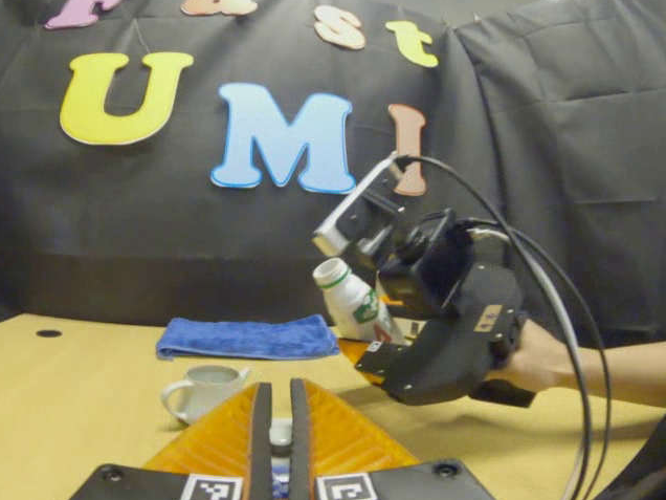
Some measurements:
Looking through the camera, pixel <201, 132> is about 0.737 meters away.
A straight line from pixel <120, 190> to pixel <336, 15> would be 1.013 meters long.
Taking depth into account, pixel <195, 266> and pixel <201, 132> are 0.380 meters apart.
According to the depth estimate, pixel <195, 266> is 0.729 meters from the camera.
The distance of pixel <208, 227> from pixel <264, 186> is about 0.181 meters.
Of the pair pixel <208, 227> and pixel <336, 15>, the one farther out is pixel <336, 15>.
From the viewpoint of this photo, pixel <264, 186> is 0.796 meters away.
